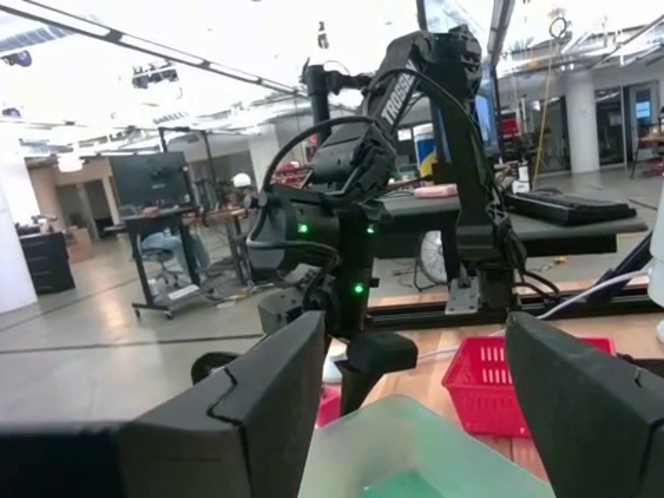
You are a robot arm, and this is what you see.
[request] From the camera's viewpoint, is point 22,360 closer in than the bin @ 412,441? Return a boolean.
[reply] False
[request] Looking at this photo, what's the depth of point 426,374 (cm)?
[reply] 55.9 centimeters.
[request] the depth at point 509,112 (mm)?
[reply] 4224 millimeters.
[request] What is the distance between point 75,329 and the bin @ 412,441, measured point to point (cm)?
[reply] 441.6 centimeters.
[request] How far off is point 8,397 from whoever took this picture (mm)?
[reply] 2906 millimeters.
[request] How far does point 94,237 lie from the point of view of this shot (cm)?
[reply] 549.0 centimeters.
